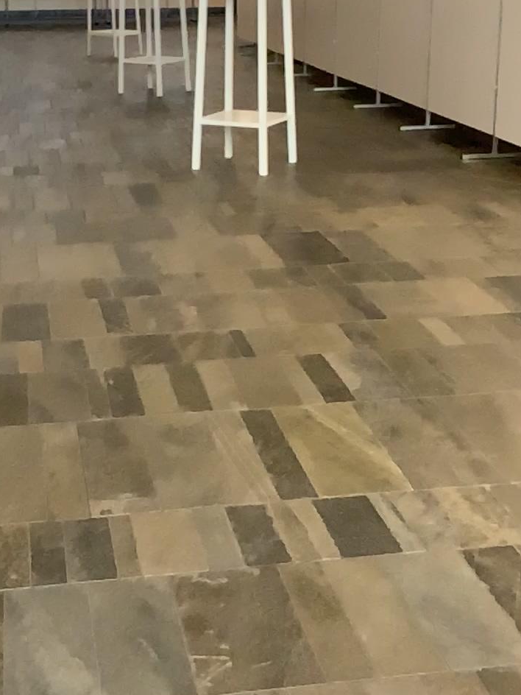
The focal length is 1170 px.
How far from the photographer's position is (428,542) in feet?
9.29

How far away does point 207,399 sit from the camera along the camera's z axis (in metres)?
3.65

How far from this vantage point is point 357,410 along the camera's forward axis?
3.59 m

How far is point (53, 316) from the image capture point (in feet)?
14.4

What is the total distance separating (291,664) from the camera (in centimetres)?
237

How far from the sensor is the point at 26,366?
12.8 feet

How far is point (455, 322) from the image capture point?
4359 millimetres

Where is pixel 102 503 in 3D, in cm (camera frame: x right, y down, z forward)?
(-40, 40, 300)

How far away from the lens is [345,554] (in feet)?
9.11

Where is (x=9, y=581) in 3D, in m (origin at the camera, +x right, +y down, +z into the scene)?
(-0.56, 0.53, 2.65)

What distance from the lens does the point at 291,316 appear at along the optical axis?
441 cm

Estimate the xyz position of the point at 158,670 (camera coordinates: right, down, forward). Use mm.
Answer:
(-203, 635, 2353)
